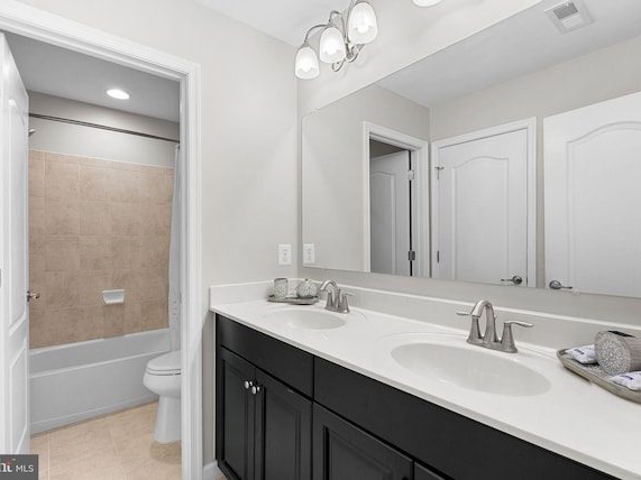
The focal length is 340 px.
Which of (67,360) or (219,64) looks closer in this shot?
(219,64)

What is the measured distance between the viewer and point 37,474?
1622 mm

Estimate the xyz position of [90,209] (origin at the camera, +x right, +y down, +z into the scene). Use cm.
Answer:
(-183, -25, 275)

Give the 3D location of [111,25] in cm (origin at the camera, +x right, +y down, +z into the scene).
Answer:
(-88, -91, 145)

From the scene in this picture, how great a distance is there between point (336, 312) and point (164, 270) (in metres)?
2.09

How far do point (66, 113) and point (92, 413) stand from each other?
2.21 metres

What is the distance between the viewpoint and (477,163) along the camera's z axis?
4.16 feet

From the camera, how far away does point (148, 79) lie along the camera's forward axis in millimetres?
2307

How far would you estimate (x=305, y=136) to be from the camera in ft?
6.52

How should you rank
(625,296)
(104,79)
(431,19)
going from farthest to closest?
(104,79) > (431,19) > (625,296)

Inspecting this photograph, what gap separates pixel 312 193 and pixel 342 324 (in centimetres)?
80

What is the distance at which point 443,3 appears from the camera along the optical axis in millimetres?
1343

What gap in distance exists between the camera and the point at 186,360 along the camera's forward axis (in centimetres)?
166

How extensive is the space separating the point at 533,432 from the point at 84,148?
3263mm

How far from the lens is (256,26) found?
1.85m

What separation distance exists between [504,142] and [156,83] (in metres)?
2.26

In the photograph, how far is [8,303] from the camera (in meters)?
1.37

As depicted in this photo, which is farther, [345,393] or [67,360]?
[67,360]

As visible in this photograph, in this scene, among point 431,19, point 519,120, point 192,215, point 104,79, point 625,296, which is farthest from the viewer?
point 104,79

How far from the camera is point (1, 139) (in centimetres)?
132

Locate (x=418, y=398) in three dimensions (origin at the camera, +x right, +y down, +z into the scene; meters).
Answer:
(0.23, 0.37, 0.80)

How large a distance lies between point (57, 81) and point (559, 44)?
2.85 m
